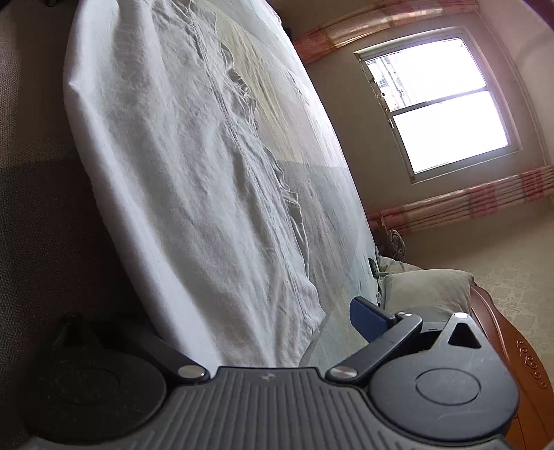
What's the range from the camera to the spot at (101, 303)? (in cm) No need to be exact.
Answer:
10 cm
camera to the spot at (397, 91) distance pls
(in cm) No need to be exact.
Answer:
202 cm
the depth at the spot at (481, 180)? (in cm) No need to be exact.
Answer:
181 cm
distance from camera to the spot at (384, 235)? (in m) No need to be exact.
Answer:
1.68 m
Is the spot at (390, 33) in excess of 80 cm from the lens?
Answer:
yes
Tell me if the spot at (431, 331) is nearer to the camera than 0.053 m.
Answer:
no
